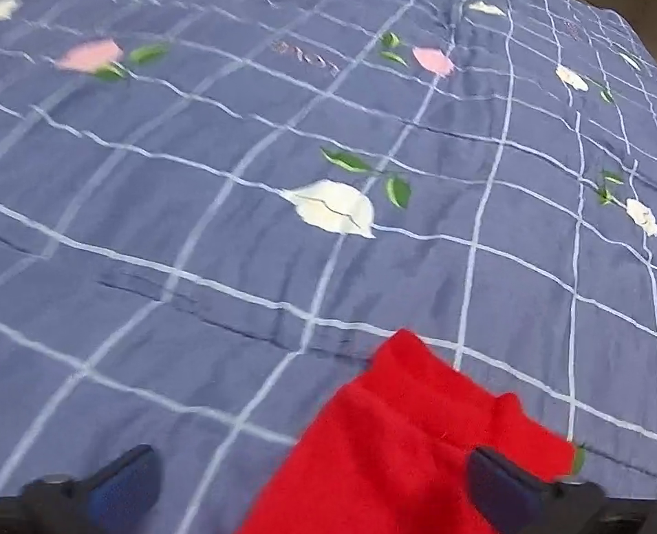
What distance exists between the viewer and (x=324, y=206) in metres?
0.275

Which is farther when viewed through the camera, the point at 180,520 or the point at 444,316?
the point at 444,316

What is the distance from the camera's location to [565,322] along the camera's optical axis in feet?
0.826

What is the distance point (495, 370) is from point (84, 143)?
249 millimetres

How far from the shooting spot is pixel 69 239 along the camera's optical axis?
8.82 inches

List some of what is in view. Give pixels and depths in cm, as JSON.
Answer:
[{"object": "bedspread", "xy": [240, 164], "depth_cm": 28.3}]

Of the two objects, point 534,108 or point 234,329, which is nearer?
point 234,329

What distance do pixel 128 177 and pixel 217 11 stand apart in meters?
0.238

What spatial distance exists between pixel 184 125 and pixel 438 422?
223mm

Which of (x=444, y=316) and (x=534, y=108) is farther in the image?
(x=534, y=108)

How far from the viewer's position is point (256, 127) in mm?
311

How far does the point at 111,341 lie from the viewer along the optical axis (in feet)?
0.643

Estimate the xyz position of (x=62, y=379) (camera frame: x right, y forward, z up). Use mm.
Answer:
(-103, 178, -41)

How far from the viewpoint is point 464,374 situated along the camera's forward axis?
7.97 inches

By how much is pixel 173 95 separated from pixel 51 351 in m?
0.195

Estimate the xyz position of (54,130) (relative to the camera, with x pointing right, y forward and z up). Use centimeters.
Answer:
(-16.0, 26.6, 8.5)

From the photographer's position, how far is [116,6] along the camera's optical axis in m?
0.390

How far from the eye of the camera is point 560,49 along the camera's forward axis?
573 millimetres
